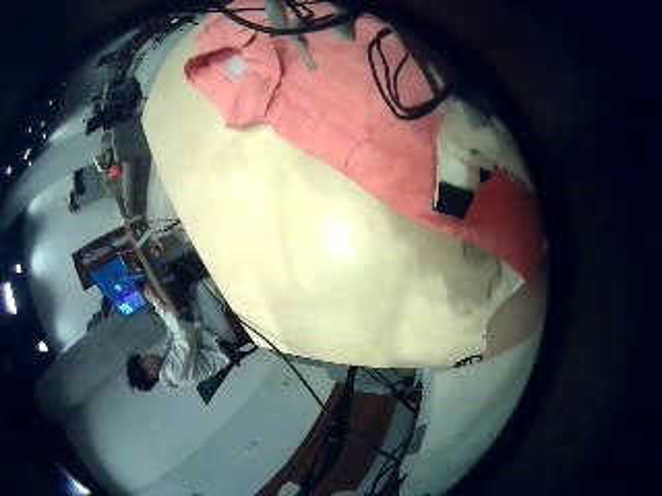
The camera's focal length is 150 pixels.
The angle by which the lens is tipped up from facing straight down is 27 degrees.
